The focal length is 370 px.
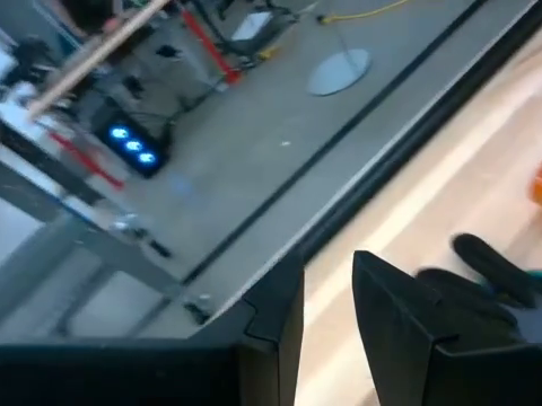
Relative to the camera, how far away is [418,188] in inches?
15.09

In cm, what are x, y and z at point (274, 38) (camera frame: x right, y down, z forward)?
(3.5, -135.2, 301.8)

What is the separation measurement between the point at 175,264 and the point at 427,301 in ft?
6.15

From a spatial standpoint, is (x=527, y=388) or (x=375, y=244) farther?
(x=375, y=244)

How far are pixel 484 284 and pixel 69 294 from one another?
4.319ft

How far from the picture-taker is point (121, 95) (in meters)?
2.76

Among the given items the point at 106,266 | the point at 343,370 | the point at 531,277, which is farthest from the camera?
the point at 106,266

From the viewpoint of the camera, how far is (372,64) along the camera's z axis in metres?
2.03

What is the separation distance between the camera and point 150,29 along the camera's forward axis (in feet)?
9.04

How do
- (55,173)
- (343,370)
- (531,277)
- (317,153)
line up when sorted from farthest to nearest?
(317,153) → (55,173) → (343,370) → (531,277)

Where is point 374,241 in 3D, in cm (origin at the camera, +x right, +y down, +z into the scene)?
(10.7, 4.0, 37.3)

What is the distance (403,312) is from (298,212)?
5.077ft

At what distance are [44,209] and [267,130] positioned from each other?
1.36 metres

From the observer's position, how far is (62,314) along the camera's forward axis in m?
1.23

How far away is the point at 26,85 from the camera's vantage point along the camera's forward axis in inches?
96.01

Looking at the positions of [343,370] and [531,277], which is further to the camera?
[343,370]

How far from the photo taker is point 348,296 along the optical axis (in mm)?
352

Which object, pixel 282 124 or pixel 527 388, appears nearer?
pixel 527 388

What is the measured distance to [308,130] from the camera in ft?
6.45

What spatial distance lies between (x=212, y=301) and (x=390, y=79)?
4.582 ft

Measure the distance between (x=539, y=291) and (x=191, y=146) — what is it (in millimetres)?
2524

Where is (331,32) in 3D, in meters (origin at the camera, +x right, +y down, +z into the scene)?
(0.428, -1.206, 2.566)

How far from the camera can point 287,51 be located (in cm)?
276.2
